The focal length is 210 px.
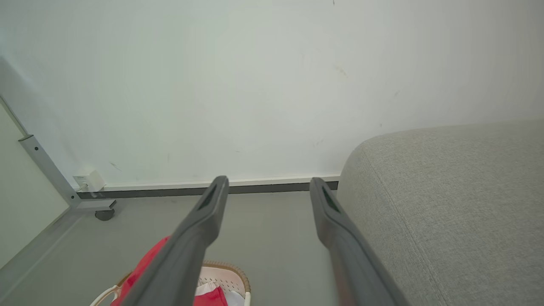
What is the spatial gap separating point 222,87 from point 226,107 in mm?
62

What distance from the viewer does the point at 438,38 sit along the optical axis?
1.646 ft

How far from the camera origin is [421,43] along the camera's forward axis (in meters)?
0.513

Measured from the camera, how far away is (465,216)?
0.223 m

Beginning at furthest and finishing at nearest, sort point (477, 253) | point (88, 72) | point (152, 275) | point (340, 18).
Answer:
point (88, 72), point (340, 18), point (477, 253), point (152, 275)

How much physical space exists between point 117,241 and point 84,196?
353 millimetres

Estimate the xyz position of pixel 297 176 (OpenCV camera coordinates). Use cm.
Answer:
(10.1, 2.7, 78.5)

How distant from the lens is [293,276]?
54.6 centimetres

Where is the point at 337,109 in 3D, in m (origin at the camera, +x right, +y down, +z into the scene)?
(0.204, -0.183, 0.631)

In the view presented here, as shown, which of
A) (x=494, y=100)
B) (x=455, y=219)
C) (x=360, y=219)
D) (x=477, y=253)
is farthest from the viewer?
(x=494, y=100)

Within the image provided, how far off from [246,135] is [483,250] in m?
0.629

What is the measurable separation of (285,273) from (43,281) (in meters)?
0.782

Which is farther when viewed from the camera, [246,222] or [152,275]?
[246,222]

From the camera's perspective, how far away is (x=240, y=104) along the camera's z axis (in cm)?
65.5

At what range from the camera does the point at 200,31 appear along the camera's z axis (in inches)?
21.79

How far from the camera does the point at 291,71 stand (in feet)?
1.924

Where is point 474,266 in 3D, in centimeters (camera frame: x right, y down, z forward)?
(19.4, 9.2, 18.5)

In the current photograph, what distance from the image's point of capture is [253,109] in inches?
25.94

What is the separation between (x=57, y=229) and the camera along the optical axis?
0.760 meters

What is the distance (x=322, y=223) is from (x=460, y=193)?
268mm

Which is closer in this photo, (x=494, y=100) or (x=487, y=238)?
(x=487, y=238)

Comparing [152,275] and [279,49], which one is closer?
[152,275]

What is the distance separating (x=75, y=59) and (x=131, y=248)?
2.102 ft
